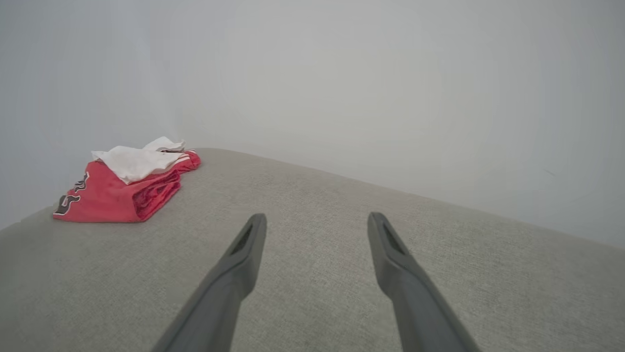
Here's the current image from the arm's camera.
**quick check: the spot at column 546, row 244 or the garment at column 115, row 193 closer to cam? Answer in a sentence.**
Depth-wise, of the spot at column 546, row 244 and the garment at column 115, row 193, the nearer is the spot at column 546, row 244.

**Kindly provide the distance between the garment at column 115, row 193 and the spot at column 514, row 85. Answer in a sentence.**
The estimated distance from the spot at column 514, row 85 to the garment at column 115, row 193 is 62.5 centimeters.

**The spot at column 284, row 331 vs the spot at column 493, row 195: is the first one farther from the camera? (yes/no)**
No.

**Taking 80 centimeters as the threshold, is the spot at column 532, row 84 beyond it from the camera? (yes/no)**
No.

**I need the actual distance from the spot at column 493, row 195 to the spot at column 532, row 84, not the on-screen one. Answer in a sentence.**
The 3D distance between the spot at column 493, row 195 and the spot at column 532, row 84 comes to 19.8 centimeters.

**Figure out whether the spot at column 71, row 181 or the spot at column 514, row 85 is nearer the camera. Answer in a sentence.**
The spot at column 514, row 85 and the spot at column 71, row 181 differ in depth, and the closer of them is the spot at column 514, row 85.

